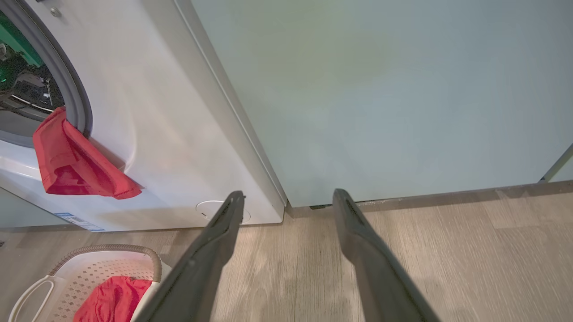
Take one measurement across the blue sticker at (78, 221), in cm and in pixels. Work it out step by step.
True size ≈ 11.2 cm
Edges: (59, 213), (100, 231)
Size in the image = √((100 − 59)² + (231 − 213)²) = 45 px
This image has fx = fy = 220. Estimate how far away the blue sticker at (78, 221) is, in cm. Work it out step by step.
Depth = focal length × true size ÷ size in the image = 220 × 11.2 ÷ 45 = 54.8 cm
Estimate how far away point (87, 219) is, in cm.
55.0
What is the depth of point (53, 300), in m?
0.397
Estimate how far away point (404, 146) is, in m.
0.285
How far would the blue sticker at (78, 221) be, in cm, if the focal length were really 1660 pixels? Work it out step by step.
Depth = focal length × true size ÷ size in the image = 1660 × 11.2 ÷ 45 = 413.2 cm
